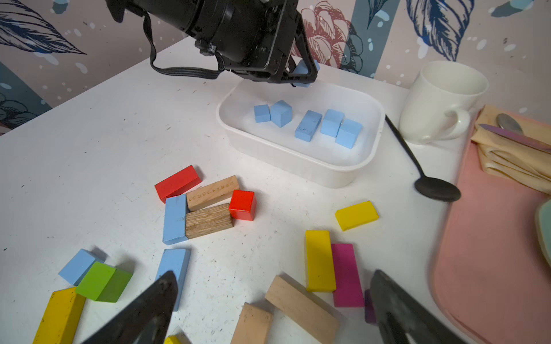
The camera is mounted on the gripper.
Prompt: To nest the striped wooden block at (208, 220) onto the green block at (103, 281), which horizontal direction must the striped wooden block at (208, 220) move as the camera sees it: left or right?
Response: left

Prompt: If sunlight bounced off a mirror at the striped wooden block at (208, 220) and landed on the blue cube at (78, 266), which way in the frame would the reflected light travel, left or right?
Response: left

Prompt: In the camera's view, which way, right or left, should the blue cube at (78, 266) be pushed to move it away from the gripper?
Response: left

